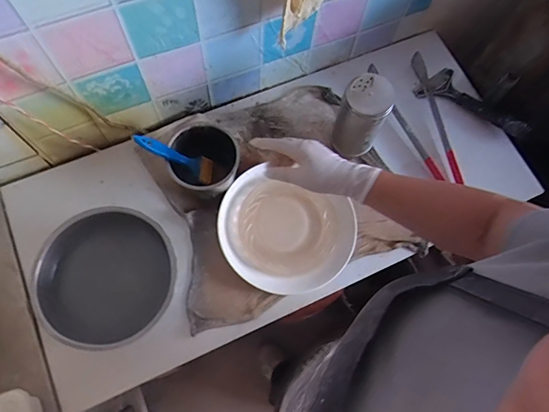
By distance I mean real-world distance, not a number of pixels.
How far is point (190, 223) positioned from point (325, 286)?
0.26 metres

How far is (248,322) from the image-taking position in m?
0.65

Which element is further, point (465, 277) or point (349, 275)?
point (349, 275)

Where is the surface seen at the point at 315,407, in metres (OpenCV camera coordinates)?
(0.031, 0.153, 0.303)

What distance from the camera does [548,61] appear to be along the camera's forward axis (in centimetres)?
59.8

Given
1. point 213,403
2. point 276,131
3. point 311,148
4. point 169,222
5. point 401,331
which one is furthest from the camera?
point 213,403

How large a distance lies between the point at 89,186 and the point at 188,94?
24.5 centimetres

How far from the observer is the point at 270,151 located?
0.59 meters

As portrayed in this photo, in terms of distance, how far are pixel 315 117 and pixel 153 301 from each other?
450mm

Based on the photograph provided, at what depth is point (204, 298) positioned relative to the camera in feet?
2.17

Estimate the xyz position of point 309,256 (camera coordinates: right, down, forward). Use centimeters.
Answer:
(5.8, 8.2, 65.4)

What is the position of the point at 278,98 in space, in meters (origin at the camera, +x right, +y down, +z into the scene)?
(0.008, -0.212, 0.791)

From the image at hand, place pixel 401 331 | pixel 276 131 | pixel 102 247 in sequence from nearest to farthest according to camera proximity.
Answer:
pixel 401 331 < pixel 102 247 < pixel 276 131

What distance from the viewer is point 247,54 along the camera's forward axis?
2.264ft

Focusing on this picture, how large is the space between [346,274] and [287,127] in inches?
11.87

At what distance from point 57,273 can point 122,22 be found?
1.209ft

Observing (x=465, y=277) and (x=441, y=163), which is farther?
(x=441, y=163)

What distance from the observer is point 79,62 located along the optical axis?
55.1 centimetres

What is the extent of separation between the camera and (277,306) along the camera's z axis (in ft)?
2.14

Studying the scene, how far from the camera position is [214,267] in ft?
2.22

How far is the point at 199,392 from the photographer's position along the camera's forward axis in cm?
137.5

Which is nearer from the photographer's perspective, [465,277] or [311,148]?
[465,277]

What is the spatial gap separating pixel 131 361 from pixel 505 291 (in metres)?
0.56
